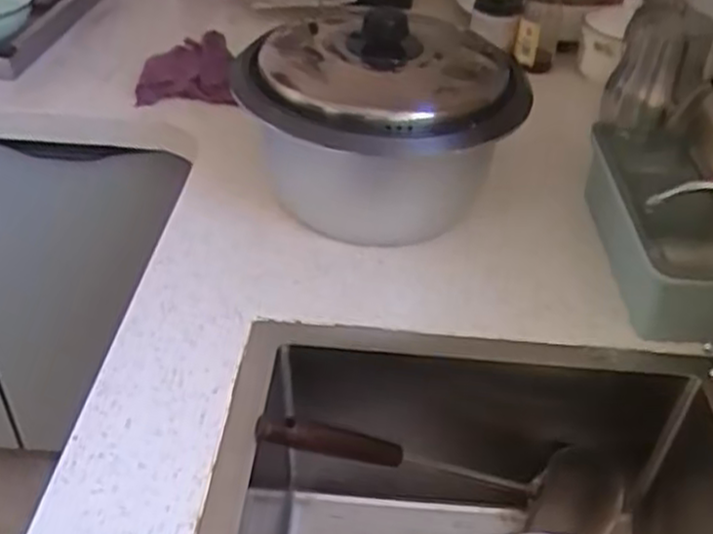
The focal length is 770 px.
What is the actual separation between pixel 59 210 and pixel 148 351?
500 millimetres

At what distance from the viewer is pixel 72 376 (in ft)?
3.98

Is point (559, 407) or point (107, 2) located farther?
point (107, 2)

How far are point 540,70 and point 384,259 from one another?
0.48 meters

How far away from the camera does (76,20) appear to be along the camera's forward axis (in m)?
1.06

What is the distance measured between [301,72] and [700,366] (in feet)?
1.42

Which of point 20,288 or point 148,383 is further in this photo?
point 20,288

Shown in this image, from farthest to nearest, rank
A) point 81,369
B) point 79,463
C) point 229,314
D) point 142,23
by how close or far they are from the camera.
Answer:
point 81,369 > point 142,23 > point 229,314 > point 79,463

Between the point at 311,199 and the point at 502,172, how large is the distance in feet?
0.89

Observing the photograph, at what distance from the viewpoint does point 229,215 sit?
761 millimetres

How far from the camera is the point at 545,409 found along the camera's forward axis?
720mm

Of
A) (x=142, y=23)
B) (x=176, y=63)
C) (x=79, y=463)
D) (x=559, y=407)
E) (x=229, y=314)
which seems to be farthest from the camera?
(x=142, y=23)

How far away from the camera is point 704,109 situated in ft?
2.77

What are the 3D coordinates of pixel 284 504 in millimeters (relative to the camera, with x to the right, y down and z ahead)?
(-66, 218, 712)

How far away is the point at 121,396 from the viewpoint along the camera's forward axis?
1.876ft

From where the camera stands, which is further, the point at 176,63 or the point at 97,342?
the point at 97,342

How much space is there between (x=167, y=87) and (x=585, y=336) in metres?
0.55

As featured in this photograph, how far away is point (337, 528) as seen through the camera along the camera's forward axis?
2.305 ft

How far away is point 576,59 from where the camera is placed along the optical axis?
1041mm

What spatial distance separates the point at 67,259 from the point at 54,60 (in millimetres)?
266

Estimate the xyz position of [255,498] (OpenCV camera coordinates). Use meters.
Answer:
(-0.093, 0.213, 0.716)

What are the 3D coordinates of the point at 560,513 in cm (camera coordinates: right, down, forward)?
(18.3, 22.1, 68.6)

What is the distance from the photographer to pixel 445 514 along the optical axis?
706 millimetres
